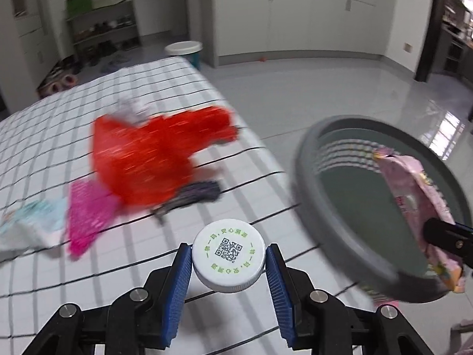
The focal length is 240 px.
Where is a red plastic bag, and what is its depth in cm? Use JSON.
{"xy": [144, 164], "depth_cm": 20.8}
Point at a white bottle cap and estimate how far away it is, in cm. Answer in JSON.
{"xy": [229, 249], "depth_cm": 12.0}
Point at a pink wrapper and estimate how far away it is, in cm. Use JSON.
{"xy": [420, 201], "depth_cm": 13.6}
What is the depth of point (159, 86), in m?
0.430
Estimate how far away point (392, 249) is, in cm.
35.8
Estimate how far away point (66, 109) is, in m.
0.402
